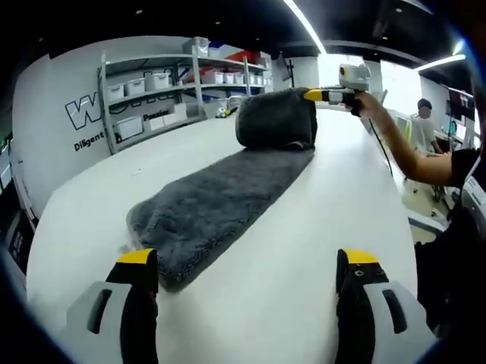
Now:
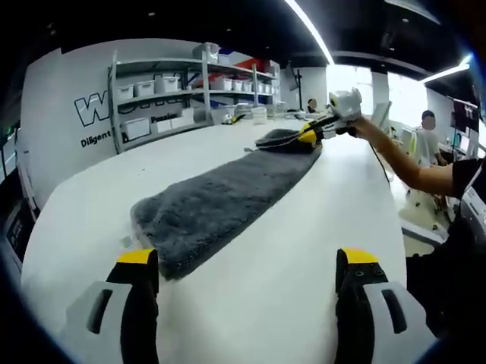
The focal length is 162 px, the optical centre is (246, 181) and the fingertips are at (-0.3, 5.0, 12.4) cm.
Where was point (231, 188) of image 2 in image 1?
[228, 186]
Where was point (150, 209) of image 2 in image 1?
[145, 213]
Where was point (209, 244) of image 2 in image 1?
[208, 250]
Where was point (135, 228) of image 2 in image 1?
[132, 235]
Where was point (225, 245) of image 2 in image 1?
[226, 249]
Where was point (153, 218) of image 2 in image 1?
[148, 224]
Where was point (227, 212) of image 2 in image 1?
[225, 213]
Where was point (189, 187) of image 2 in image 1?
[184, 187]
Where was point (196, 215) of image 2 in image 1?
[193, 218]
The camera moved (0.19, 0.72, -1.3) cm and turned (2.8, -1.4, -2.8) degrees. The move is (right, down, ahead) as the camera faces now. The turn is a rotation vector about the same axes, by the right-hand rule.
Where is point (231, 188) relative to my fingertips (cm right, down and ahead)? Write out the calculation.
Same point in image 1: (228, 186)
Lens distortion: small
Without the rotation = (228, 186) rotated by (-2.8, 1.4, 2.8) degrees = (232, 193)
Shift in y = 193 - 188 = 5 px, too small to triangulate
Depth ~ 26.1 cm
Right of the camera = (x - centre x) * depth / focal length = (231 - 246) * 26.1 / 162 = -2.4 cm
Down from the camera = (y - centre y) * depth / focal length = (188 - 181) * 26.1 / 162 = 1.1 cm
Offset = (right, down, depth) - fingertips = (-2.4, 1.1, 26.1) - (-0.3, 5.0, 12.4) = (-2.1, -3.9, 13.7) cm
Between the fingers? no
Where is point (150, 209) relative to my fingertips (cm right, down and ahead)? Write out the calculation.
Same point in image 1: (145, 213)
Lens distortion: too large to triangulate
Depth ~ 20.2 cm
Right of the camera ~ -13.9 cm
Down from the camera ~ 4.0 cm
Offset = (right, down, depth) - fingertips = (-13.9, 4.0, 20.2) - (-0.3, 5.0, 12.4) = (-13.6, -1.0, 7.8) cm
Between the fingers? no
